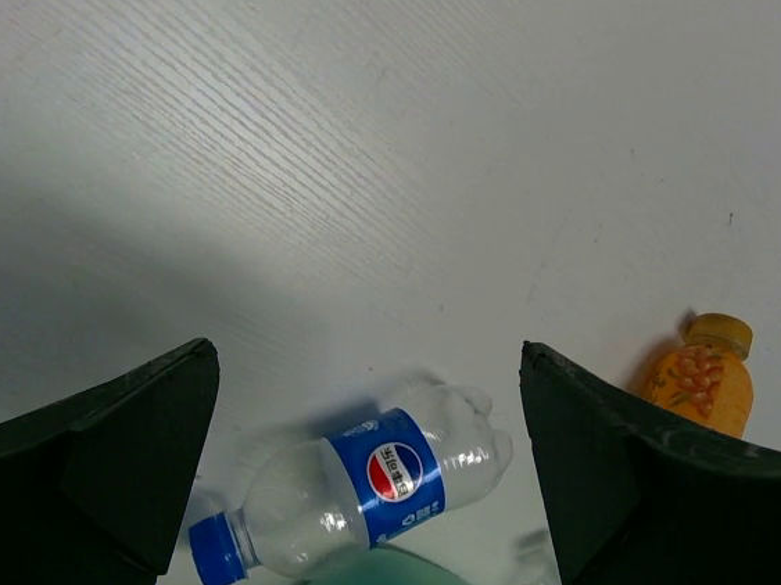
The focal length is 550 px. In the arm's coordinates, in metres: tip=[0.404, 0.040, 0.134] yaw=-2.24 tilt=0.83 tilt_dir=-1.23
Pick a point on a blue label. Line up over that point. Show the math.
Blue label: at (386, 453)
Going straight down, the gripper lands at: (248, 282)
Offset right in the picture ≈ 0.050 m
Offset up in the picture ≈ -0.081 m
Picture right, in the arm's axes = (cos(yaw), sin(yaw)) = (cos(-2.24), sin(-2.24)) = (-0.620, -0.784)
Picture up, in the arm's axes = (-sin(yaw), cos(yaw)) = (0.784, -0.620)
Move = offset right · picture right + offset up · picture up = 0.050 · (-0.620, -0.784) + (-0.081) · (0.784, -0.620) = (-0.095, 0.011) m
Goal = tip + move = (0.404, 0.040) + (-0.095, 0.011) = (0.309, 0.051) m
Length of the move = √((-0.095)² + 0.011²) = 0.096 m
Lined up before the move (within 0.02 m)? 0.096 ≥ 0.02, so no
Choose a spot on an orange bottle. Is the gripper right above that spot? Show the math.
Orange bottle: at (699, 383)
Going straight down, the gripper lands at: (248, 282)
Offset right in the picture ≈ 0.282 m
Offset up in the picture ≈ -0.088 m
Picture right, in the arm's axes = (cos(yaw), sin(yaw)) = (cos(-2.24), sin(-2.24)) = (-0.620, -0.784)
Picture up, in the arm's axes = (-sin(yaw), cos(yaw)) = (0.784, -0.620)
Move = offset right · picture right + offset up · picture up = 0.282 · (-0.620, -0.784) + (-0.088) · (0.784, -0.620) = (-0.244, -0.167) m
Goal = tip + move = (0.404, 0.040) + (-0.244, -0.167) = (0.160, -0.127) m
Length of the move = √((-0.244)² + (-0.167)²) = 0.296 m
Lined up (within 0.02 m)? 0.296 ≥ 0.02, so no
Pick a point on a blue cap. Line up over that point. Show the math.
Blue cap: at (212, 544)
Going straight down, the gripper lands at: (248, 282)
Offset right in the picture ≈ -0.029 m
Offset up in the picture ≈ -0.111 m
Picture right, in the arm's axes = (cos(yaw), sin(yaw)) = (cos(-2.24), sin(-2.24)) = (-0.620, -0.784)
Picture up, in the arm's axes = (-sin(yaw), cos(yaw)) = (0.784, -0.620)
Move = offset right · picture right + offset up · picture up = -0.029 · (-0.620, -0.784) + (-0.111) · (0.784, -0.620) = (-0.069, 0.092) m
Goal = tip + move = (0.404, 0.040) + (-0.069, 0.092) = (0.335, 0.132) m
Length of the move = √((-0.069)² + 0.092²) = 0.115 m
Lined up before the move (within 0.02 m)? 0.115 ≥ 0.02, so no
